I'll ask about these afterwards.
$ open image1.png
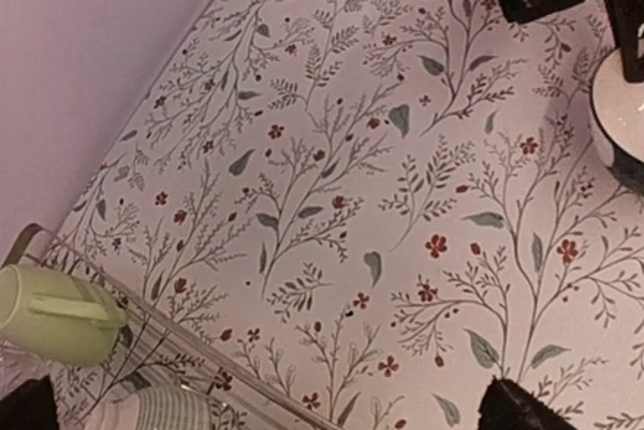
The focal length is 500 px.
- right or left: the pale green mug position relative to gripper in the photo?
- left
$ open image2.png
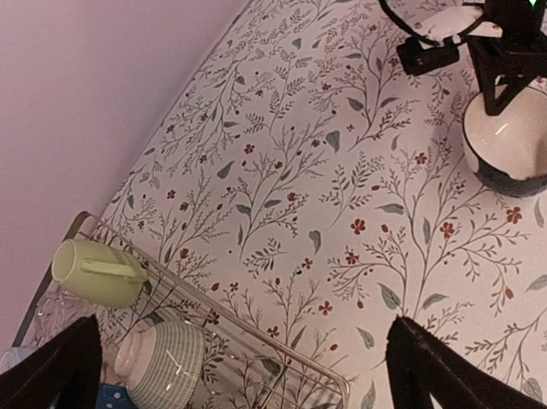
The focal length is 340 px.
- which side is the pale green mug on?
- left
